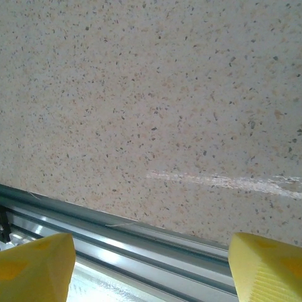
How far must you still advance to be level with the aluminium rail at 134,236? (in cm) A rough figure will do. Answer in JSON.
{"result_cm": 13}
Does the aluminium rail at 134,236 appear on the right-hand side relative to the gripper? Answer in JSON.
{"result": false}
